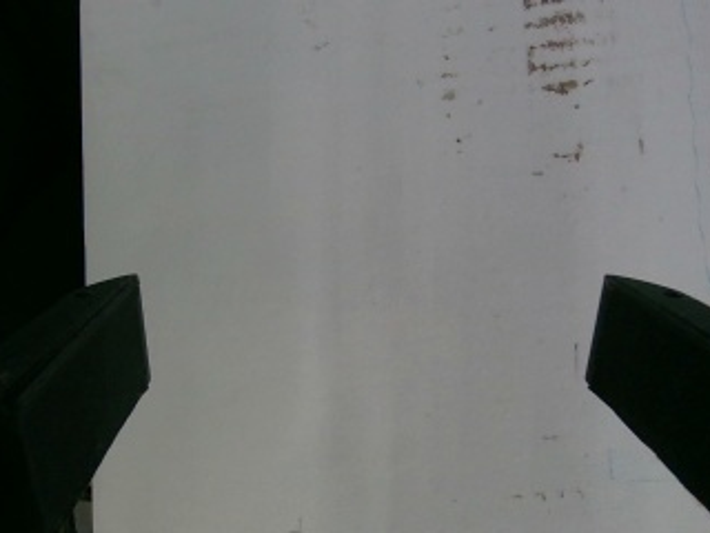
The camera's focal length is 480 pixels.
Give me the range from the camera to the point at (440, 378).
0.235 m.

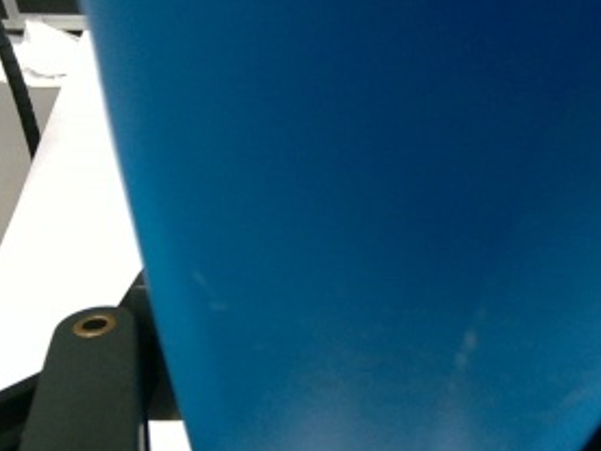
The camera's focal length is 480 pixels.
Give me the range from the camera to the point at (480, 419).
0.063 m.

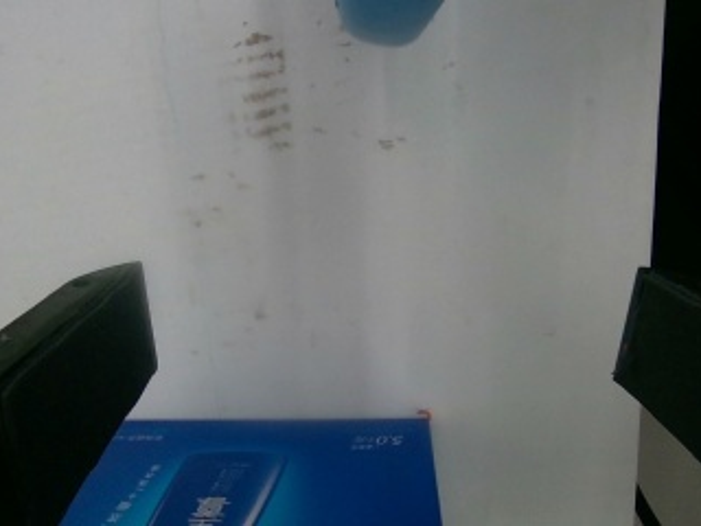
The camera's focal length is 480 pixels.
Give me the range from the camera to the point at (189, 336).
0.342 m.

